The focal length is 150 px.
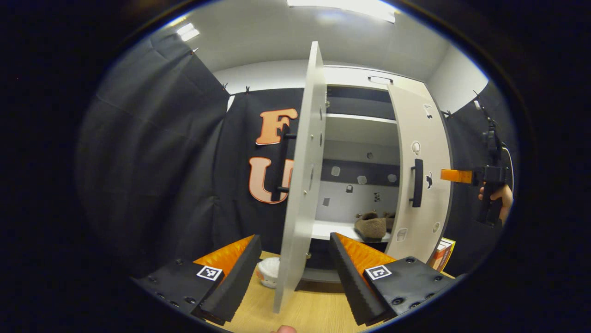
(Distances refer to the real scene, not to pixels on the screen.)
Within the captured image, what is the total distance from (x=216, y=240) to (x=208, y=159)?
0.629 meters

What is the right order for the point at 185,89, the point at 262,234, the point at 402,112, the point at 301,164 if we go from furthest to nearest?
the point at 262,234 → the point at 185,89 → the point at 402,112 → the point at 301,164

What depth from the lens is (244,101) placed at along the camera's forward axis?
1.089 meters

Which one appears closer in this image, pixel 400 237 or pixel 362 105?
pixel 400 237

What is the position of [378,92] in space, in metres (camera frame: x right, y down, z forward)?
(0.357, -0.368, 0.475)

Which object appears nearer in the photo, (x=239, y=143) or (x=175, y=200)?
(x=175, y=200)

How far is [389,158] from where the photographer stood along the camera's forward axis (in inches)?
25.92

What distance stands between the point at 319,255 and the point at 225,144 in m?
0.967

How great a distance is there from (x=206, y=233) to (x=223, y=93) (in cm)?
117.4

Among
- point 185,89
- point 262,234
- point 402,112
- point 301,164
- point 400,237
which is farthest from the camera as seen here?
point 262,234

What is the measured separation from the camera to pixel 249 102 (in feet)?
3.553

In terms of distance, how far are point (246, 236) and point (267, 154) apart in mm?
694

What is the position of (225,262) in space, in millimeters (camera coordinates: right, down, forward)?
(-53, 81, 82)

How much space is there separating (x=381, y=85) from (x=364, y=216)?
609mm

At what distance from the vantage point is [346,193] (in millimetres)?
693

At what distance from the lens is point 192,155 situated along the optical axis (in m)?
0.712

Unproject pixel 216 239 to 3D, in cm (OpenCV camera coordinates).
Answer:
(-54.0, 55.5, 80.6)

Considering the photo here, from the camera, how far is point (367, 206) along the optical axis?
0.656 meters

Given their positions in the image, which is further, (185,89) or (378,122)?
(185,89)

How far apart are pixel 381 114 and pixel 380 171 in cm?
33.9

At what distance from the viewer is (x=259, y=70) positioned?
1.610 meters

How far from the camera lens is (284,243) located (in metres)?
0.180

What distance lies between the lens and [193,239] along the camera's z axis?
629mm
